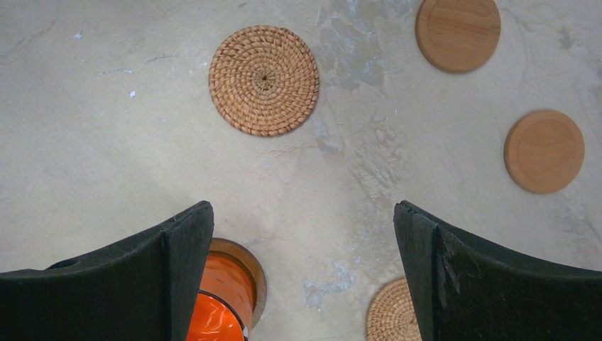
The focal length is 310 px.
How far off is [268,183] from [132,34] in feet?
0.635

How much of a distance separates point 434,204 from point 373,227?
0.070m

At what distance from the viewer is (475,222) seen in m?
0.335

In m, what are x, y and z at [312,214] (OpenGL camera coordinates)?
(0.005, -0.040, -0.319)

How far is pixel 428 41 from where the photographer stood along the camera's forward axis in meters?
0.311

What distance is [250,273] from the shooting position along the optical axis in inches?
11.98

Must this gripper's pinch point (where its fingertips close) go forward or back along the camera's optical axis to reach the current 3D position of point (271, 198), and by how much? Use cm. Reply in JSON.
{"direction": "forward", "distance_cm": 16.4}

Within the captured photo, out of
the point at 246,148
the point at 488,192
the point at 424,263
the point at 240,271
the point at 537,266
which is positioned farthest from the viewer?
the point at 488,192

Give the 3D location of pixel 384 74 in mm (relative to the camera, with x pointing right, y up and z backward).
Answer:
(79, 103, -315)

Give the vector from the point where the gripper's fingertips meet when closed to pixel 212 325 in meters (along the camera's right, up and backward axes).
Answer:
(-0.067, -0.093, -0.072)

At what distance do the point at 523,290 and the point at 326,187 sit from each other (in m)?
0.258

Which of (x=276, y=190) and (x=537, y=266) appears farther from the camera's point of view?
(x=276, y=190)

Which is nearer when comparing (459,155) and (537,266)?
(537,266)

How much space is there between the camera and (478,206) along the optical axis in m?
0.334

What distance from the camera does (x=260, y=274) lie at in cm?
31.3

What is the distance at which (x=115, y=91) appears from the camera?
29.4cm

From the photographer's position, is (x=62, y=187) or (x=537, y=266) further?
(x=62, y=187)

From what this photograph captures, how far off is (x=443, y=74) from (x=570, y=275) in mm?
307

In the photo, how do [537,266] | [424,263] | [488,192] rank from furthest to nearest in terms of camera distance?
[488,192], [424,263], [537,266]

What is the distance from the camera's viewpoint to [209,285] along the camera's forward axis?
0.757 feet

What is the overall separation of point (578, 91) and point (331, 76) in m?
0.276

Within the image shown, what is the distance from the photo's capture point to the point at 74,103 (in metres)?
0.292

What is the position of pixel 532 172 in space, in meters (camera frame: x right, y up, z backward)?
(0.245, 0.004, -0.331)

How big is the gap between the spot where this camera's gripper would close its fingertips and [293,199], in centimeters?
16.7

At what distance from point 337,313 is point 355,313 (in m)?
0.019

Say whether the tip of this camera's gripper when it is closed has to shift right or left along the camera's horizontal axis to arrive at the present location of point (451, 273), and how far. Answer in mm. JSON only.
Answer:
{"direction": "right", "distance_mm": 45}

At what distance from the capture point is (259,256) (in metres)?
0.317
